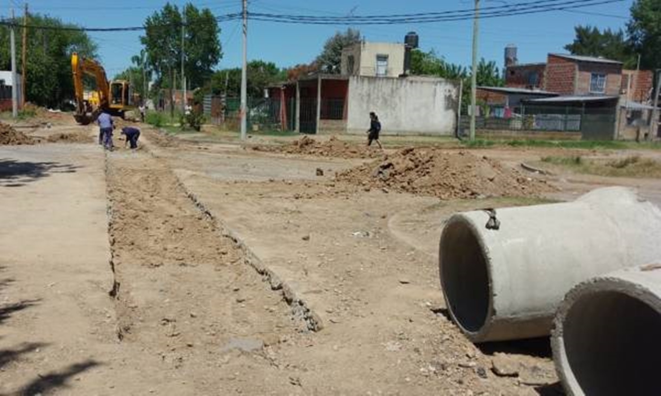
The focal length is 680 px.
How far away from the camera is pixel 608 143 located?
41781 mm

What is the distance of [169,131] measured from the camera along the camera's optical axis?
40562 mm

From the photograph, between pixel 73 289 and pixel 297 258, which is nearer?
pixel 73 289

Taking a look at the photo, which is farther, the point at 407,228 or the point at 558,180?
the point at 558,180

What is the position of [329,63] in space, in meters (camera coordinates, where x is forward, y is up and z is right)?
(76.81, 15.23, -0.13)

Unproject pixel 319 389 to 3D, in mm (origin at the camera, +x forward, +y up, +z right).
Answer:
(4691, -1322, -73)

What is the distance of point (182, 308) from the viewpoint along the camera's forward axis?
7254mm

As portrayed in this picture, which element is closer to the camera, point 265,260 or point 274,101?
point 265,260

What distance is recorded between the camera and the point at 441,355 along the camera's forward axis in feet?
17.2

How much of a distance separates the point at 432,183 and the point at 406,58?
122ft

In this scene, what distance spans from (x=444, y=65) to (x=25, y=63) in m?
39.9

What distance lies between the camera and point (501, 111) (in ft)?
166

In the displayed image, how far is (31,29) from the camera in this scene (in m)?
68.8

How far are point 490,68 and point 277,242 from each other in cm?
6726

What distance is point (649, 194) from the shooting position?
16688mm

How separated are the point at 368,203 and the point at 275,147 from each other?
16.4 meters

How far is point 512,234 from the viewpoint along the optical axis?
5.06 m

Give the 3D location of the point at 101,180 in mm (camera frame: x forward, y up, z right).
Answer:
(15203, 385, -5117)

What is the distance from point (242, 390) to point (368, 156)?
22.1 metres

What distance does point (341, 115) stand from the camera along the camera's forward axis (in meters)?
41.5

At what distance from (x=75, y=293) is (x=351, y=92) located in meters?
35.6

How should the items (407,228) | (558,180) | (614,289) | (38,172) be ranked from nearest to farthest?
(614,289) < (407,228) < (38,172) < (558,180)

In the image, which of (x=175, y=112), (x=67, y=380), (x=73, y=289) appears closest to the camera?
(x=67, y=380)
